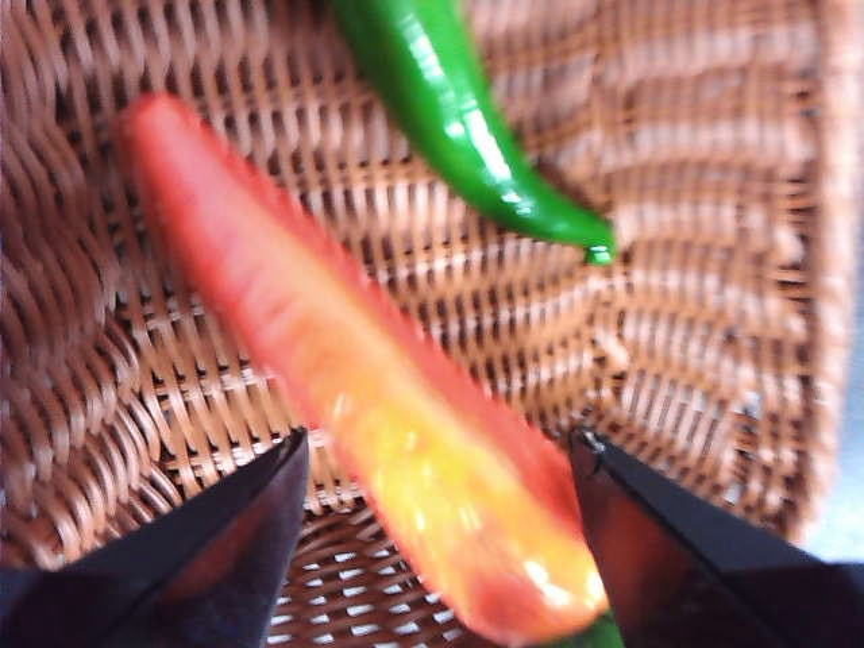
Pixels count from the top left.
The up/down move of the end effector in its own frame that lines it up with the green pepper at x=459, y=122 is 6.5 centimetres up.
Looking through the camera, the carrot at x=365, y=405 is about 11.8 centimetres away.
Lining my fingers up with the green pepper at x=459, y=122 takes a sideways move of 0.3 centimetres to the right.
